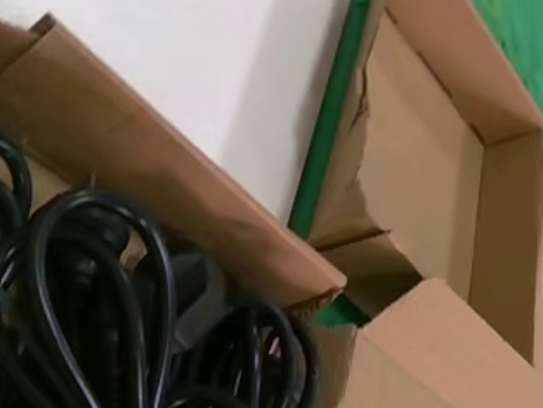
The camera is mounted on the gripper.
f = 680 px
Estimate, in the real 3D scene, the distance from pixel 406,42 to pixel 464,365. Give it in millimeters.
269 mm
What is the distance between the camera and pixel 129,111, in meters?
0.244 m
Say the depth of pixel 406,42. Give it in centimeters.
53.2 cm
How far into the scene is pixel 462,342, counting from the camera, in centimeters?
35.9 cm
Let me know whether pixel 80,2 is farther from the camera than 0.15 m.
yep
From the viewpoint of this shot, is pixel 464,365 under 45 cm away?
yep
